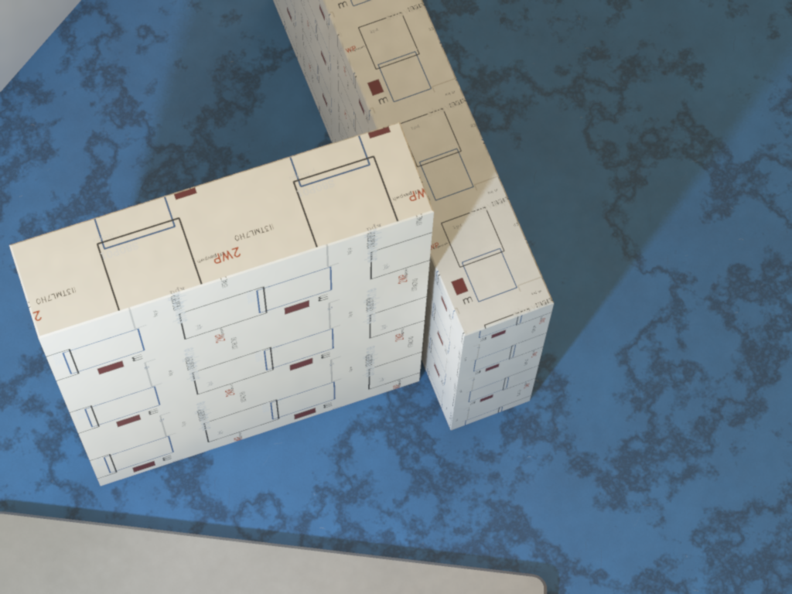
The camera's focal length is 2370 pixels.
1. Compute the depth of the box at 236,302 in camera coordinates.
1.19 m
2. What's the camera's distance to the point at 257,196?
1.17 m
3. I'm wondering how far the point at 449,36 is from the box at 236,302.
0.38 m
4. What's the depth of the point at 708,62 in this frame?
1.51 m
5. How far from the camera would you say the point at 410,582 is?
1.39 m
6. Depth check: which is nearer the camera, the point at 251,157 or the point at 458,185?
the point at 458,185
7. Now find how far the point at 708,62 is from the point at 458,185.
0.30 m
